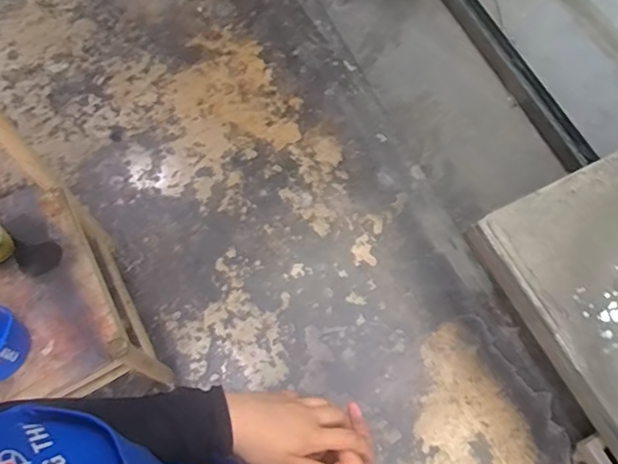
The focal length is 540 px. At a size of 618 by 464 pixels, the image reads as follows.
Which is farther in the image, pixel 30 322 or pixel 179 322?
pixel 179 322

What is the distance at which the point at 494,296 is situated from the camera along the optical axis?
1612 millimetres

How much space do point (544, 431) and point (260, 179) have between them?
3.601ft

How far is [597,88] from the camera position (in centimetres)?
182.1

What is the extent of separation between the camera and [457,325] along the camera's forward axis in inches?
62.45

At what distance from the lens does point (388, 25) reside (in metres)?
2.034

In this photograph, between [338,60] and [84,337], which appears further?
[338,60]

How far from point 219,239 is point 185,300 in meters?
0.218

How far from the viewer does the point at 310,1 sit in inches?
81.29

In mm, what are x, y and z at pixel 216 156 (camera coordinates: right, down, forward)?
(-308, -251, 1785)

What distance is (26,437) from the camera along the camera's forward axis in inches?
11.27

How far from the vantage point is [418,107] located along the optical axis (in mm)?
1880

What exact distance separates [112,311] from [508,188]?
126.5 centimetres

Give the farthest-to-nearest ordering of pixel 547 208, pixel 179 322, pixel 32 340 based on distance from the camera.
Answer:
pixel 179 322
pixel 547 208
pixel 32 340

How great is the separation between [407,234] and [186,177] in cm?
72.9

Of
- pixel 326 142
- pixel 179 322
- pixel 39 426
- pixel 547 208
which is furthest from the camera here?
pixel 326 142

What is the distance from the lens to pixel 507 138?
1862mm

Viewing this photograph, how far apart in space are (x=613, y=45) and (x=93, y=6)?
6.235 feet

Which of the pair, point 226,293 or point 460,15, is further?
point 460,15

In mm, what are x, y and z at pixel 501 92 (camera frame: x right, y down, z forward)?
(661, -480, 1876)

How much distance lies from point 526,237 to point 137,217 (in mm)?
1124

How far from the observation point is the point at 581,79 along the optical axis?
72.54 inches

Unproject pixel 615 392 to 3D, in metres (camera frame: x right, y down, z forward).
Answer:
(0.607, 0.319, 1.090)
